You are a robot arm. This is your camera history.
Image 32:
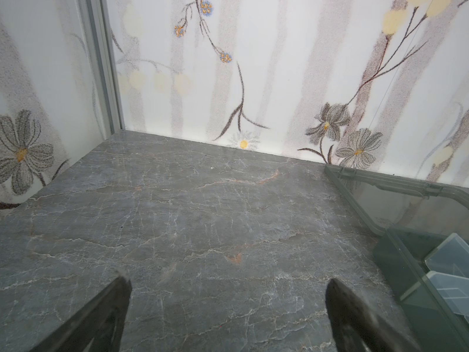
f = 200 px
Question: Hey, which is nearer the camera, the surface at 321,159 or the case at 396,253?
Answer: case at 396,253

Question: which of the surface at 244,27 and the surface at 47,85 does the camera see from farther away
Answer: surface at 244,27

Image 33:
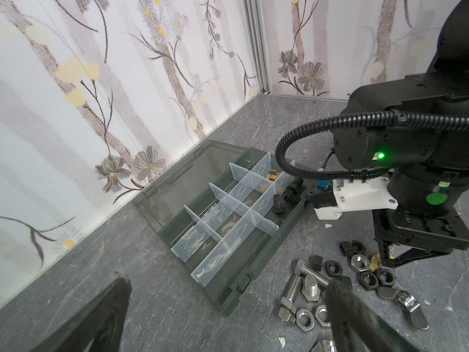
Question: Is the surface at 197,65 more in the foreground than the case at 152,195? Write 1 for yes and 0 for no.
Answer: 0

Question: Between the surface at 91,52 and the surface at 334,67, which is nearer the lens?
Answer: surface at 91,52

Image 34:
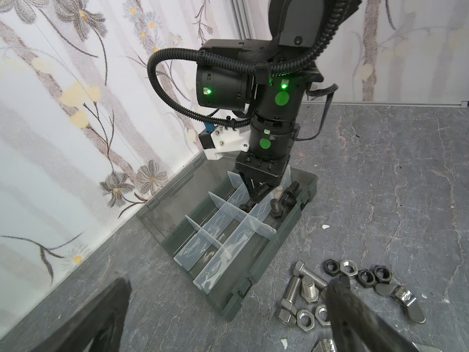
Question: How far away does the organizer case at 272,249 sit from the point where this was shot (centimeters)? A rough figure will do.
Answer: 34

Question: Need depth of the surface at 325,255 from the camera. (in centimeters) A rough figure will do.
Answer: 34

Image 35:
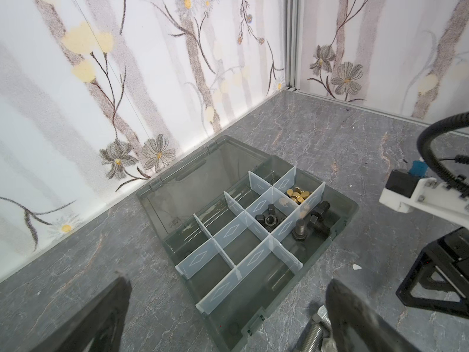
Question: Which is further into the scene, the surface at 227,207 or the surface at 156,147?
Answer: surface at 156,147

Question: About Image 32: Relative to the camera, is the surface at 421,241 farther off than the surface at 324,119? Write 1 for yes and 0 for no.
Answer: 0

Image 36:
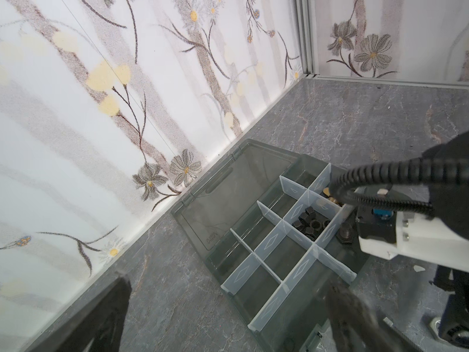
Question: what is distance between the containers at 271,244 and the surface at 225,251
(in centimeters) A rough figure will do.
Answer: 10

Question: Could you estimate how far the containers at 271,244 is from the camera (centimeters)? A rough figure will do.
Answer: 35

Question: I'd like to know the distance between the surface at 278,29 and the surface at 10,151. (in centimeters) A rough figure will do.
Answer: 76

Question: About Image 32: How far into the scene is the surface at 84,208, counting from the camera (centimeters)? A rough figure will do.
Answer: 25

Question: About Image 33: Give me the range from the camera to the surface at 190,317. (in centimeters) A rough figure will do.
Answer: 32

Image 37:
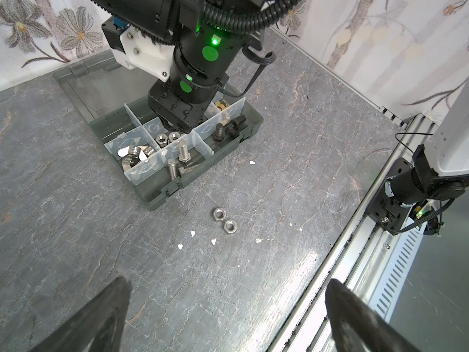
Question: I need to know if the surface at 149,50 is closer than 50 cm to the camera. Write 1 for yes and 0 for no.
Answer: 1

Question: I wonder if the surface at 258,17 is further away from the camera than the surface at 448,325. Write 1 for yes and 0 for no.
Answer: 0

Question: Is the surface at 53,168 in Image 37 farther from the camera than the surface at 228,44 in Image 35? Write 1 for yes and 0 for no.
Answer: 0

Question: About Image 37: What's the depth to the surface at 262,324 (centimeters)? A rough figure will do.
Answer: 32

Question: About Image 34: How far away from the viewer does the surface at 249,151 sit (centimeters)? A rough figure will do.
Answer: 28

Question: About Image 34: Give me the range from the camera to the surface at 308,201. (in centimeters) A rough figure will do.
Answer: 41

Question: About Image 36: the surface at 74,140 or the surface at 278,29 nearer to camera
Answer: surface at 74,140

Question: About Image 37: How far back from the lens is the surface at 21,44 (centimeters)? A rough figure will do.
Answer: 42

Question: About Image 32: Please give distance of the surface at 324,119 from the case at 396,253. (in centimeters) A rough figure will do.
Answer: 32

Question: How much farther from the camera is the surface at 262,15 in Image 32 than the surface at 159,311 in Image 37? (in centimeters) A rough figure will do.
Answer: 7

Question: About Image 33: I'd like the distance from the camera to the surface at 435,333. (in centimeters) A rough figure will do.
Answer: 25

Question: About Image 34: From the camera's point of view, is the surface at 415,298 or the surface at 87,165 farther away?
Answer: surface at 87,165

